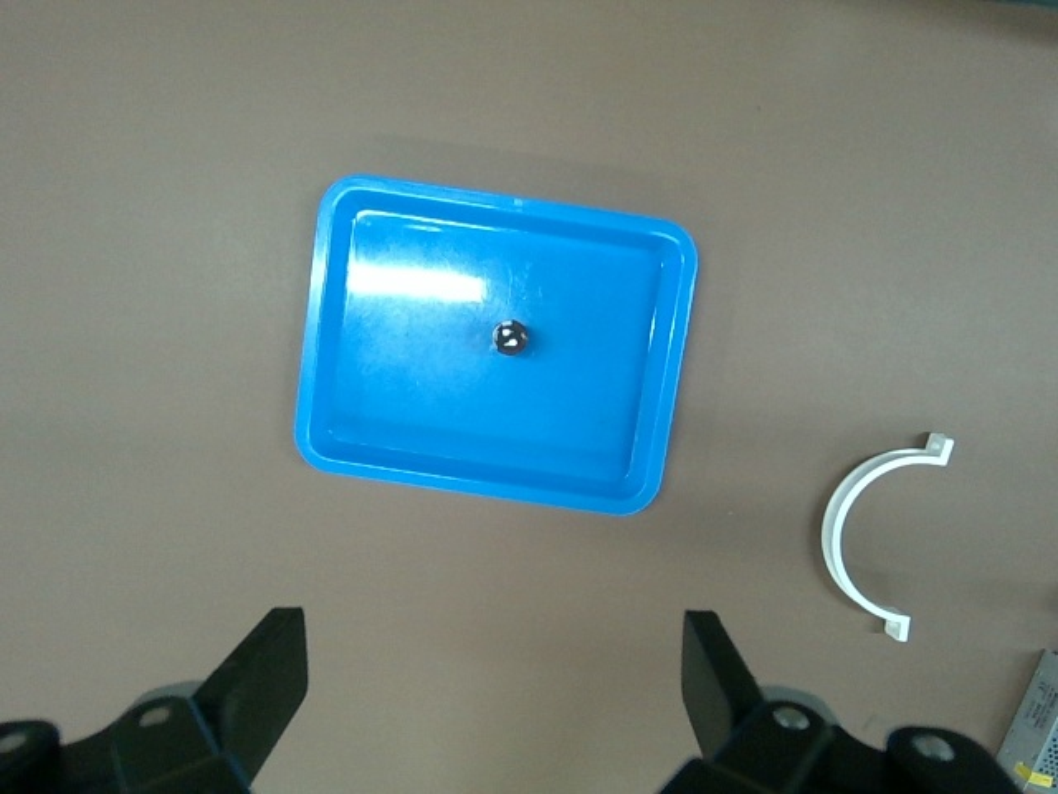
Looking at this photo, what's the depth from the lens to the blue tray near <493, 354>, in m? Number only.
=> 0.594
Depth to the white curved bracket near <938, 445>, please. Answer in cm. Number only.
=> 58.7
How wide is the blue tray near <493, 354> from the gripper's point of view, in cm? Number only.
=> 33.2
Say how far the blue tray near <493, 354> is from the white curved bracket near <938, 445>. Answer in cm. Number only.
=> 41.9
